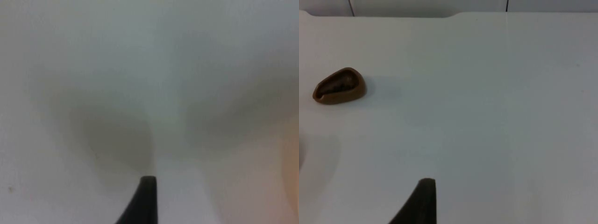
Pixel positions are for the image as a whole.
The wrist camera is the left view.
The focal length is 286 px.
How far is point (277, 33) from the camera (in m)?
0.140
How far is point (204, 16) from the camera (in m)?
0.130
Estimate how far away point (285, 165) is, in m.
0.160
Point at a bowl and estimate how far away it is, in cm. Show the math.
Location: (291, 158)
Endpoints: (290, 123), (290, 204)
Apparent span = 204 - 123 = 81 px
Physical span ~ 4.8 cm
Distance = focal length * physical span / apparent span = 286 * 4.8 / 81 = 16.9 cm
